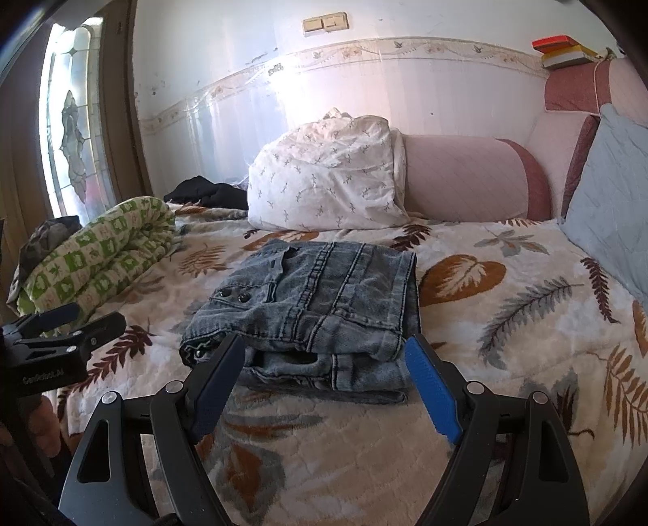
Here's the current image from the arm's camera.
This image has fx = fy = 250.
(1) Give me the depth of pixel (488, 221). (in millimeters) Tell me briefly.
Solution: 502 mm from the camera.
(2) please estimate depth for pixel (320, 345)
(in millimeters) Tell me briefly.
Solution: About 182 mm.
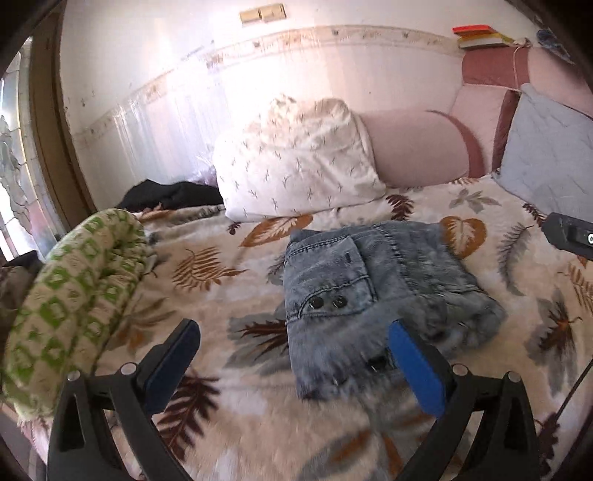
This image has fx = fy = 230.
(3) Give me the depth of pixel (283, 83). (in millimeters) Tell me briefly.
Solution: 654 mm from the camera.
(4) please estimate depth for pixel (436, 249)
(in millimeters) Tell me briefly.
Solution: About 258 mm.
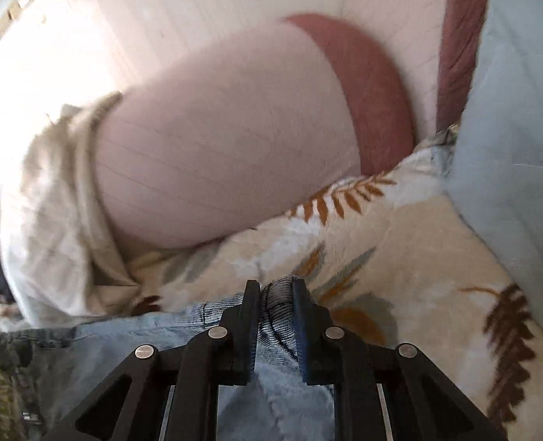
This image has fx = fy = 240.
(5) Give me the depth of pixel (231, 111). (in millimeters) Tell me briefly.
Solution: 229 mm from the camera.
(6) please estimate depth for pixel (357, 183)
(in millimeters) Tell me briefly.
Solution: About 253 mm.
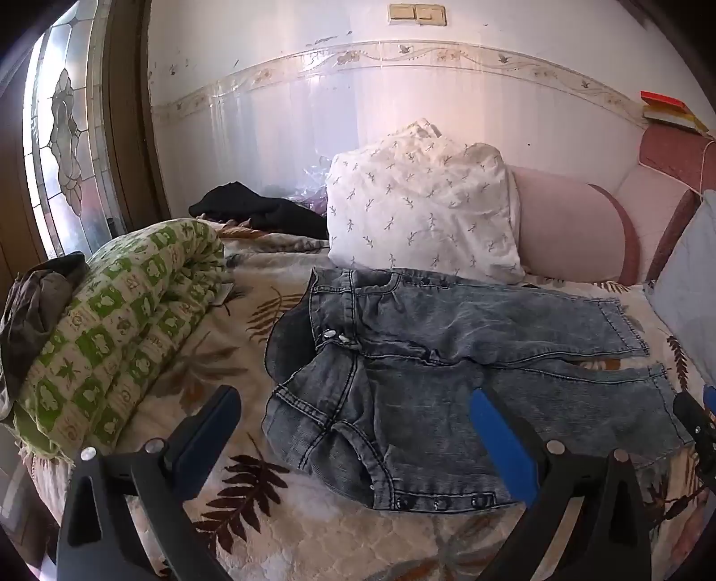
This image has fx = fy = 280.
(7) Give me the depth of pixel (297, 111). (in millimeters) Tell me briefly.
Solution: 700 mm from the camera.
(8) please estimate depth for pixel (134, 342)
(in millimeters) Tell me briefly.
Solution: About 306 mm.
